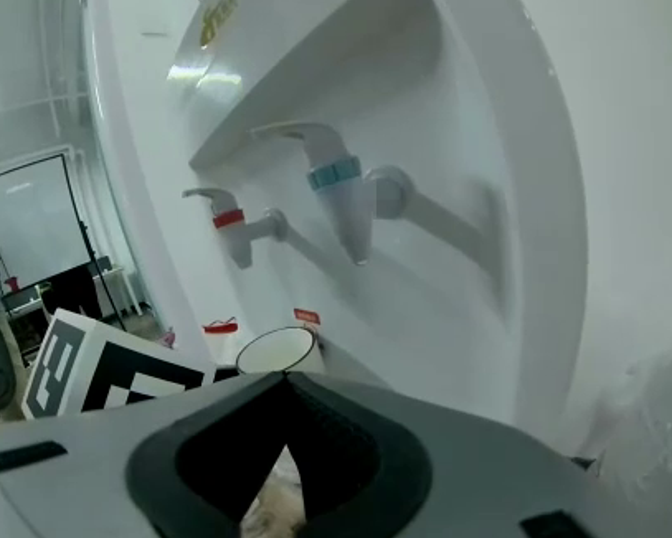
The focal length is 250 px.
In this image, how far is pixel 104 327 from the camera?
0.08 m

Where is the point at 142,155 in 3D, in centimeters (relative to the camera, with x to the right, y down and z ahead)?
(-51.3, -30.0, 50.4)

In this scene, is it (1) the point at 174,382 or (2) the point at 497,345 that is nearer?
(1) the point at 174,382

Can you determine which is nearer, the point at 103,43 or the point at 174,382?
the point at 174,382

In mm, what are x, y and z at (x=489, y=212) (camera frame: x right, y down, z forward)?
(75, -26, 113)

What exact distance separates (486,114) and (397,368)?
6.97 inches

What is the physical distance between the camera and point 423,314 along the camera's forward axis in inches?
6.39

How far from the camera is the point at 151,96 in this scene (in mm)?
487

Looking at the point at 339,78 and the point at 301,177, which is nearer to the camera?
the point at 339,78

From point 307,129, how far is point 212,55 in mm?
125

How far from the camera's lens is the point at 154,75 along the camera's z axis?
0.48 metres

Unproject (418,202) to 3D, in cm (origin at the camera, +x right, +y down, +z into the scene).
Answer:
(4.6, -3.6, 13.4)

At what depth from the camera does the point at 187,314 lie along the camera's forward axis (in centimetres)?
62.8

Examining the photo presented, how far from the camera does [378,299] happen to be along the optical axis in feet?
0.59

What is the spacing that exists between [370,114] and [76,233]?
2.18 metres

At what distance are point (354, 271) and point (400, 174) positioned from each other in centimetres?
7.8

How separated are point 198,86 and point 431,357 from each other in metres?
0.27

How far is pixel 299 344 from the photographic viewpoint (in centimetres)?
24.1

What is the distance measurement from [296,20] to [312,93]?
48 millimetres

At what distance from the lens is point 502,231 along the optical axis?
11.3cm

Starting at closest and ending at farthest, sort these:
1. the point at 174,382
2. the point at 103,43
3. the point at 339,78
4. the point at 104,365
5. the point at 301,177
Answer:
the point at 104,365, the point at 174,382, the point at 339,78, the point at 301,177, the point at 103,43

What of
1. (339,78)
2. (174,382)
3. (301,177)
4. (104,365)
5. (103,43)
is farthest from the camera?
(103,43)

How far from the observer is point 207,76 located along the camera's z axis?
0.14 meters
